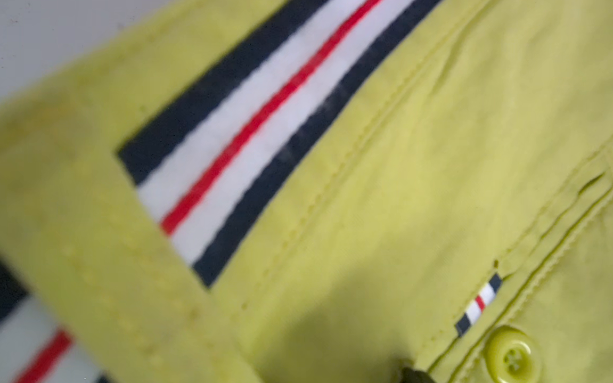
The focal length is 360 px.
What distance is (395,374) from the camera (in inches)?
3.66

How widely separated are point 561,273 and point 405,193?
0.064 meters

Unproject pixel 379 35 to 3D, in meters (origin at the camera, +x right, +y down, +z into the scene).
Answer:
(0.017, -0.035, 0.087)

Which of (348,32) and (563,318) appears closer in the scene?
(348,32)

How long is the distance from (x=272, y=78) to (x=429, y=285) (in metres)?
0.065

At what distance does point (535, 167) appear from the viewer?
0.114 metres

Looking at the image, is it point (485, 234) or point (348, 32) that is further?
point (485, 234)

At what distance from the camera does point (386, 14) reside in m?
0.088

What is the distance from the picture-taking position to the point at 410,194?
0.316ft

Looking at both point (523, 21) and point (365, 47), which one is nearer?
point (365, 47)

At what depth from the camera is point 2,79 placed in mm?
201

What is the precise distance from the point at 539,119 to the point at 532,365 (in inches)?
2.68

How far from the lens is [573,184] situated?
12.3 centimetres

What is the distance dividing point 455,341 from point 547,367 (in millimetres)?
35

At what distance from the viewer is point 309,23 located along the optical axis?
78 mm

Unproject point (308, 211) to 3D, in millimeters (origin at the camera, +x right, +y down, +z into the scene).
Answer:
(0, 4, 80)

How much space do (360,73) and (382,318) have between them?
0.185 ft

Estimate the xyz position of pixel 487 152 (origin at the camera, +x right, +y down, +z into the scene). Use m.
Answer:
(0.050, -0.010, 0.106)

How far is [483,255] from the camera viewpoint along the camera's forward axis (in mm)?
108

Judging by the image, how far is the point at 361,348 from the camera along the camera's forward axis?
3.49 inches

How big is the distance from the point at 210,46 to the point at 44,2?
0.241 m
